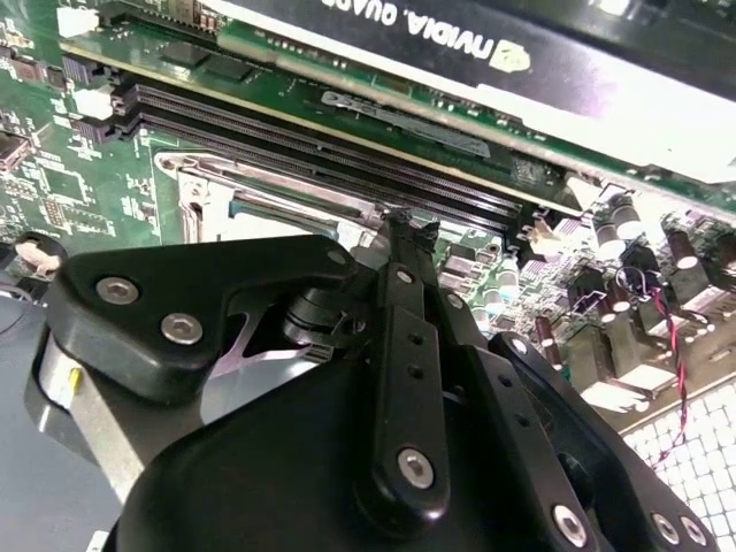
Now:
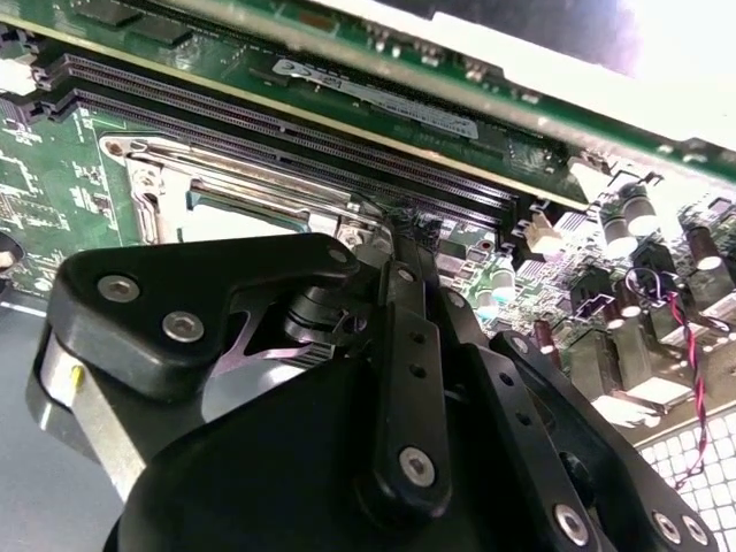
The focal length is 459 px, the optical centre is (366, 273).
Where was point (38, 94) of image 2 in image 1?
[113, 119]
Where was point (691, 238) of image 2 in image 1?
[672, 241]
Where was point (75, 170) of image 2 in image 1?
[127, 182]
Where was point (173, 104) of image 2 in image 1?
[224, 126]
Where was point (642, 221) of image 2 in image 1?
[629, 226]
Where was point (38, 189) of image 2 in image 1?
[91, 198]
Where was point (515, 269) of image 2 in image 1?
[520, 269]
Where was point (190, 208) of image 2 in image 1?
[231, 216]
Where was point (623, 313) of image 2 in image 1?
[615, 308]
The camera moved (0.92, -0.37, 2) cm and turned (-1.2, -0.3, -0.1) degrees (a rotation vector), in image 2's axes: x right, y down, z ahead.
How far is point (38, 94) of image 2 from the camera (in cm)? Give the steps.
In image 1: (113, 119)
Lens distortion: small
With the camera's turn undone = (113, 119) rotated by (1.2, 0.3, 0.1) degrees = (115, 108)
Disparity in x = 115 − 38 = 77 px
Pixels from centre = 115 − 366 = -251 px
Depth = (focal length × move right − pixels from centre × move ahead) / disparity = (459 × 0.92 − (-251) × 2) / 77 = (422.28 − (-502)) / 77 = 924.28 / 77 = 12.0 cm
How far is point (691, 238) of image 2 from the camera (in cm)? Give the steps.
In image 1: (672, 241)
Lens distortion: small
With the camera's turn undone = (672, 241) rotated by (1.2, 0.3, 0.1) degrees = (676, 232)
Disparity in x = 676 − 691 = -15 px
Pixels from centre = 676 − 366 = 310 px
Depth = (focal length × move right − pixels from centre × move ahead) / disparity = (459 × 0.92 − 310 × 2) / (-15) = (422.28 − 620) / (-15) = -197.72 / (-15) = 13.2 cm
